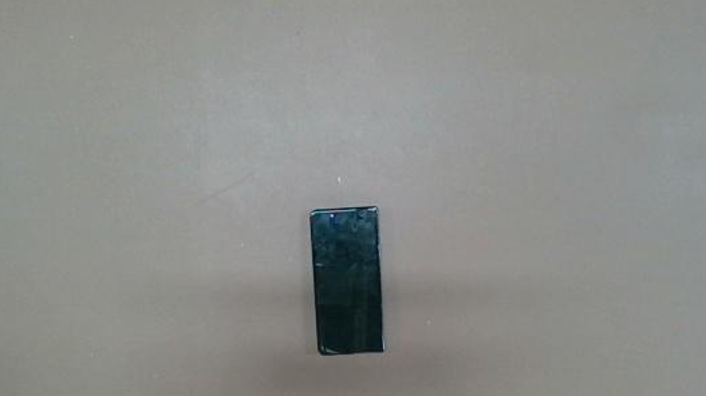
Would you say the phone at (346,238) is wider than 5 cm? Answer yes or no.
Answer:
yes
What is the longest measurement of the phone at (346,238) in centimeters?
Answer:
approximately 15.7 cm
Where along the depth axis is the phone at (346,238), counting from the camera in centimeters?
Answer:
approximately 54.6 cm
